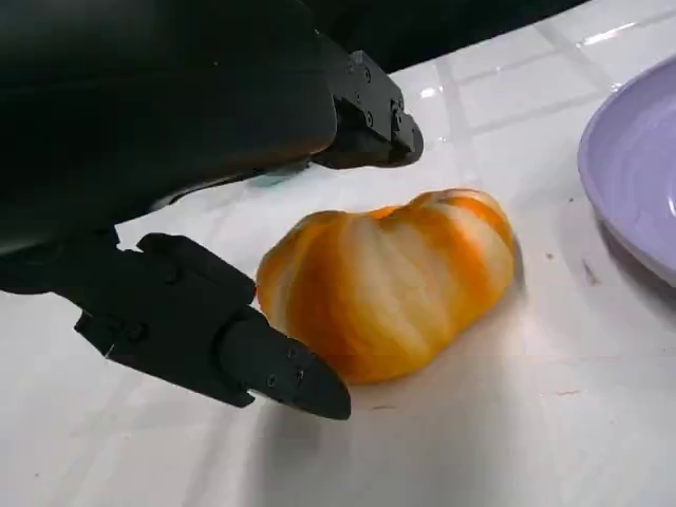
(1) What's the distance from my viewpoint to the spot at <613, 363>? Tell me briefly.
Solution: From the viewpoint of this photo, the spot at <613, 363> is 12.7 cm away.
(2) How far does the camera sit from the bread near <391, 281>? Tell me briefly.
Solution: Along the camera's viewing axis, the bread near <391, 281> is 13.6 cm out.
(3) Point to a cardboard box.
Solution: This photo doesn't show any cardboard box.
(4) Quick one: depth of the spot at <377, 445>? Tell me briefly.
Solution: Relative to the camera, the spot at <377, 445> sits at a depth of 13.6 cm.
